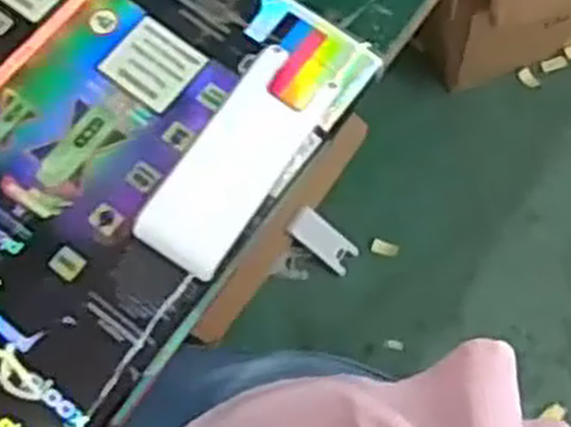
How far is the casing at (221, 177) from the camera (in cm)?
39.5
